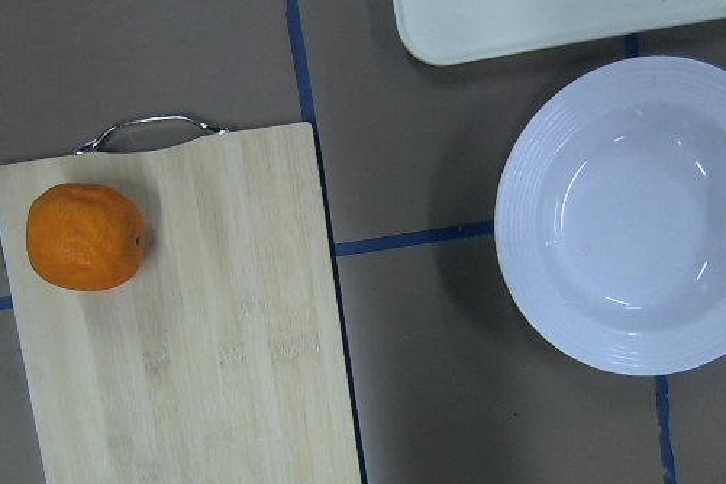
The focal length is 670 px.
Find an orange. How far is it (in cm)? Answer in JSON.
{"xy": [87, 234], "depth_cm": 43.8}
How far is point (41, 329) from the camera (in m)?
0.511
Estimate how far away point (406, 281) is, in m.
0.510
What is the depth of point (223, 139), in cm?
49.4
